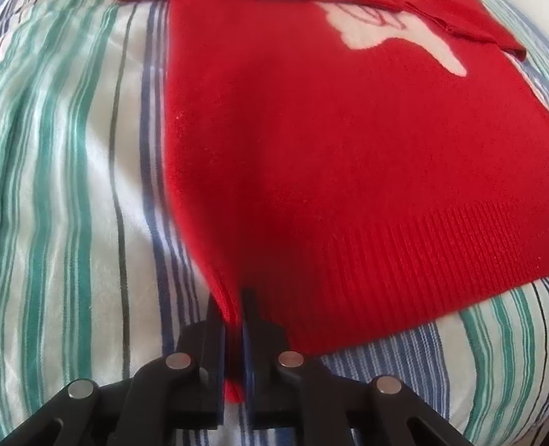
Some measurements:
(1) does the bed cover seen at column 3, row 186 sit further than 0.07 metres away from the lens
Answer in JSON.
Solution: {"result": true}
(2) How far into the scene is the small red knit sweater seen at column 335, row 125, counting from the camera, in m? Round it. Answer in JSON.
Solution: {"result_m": 0.14}
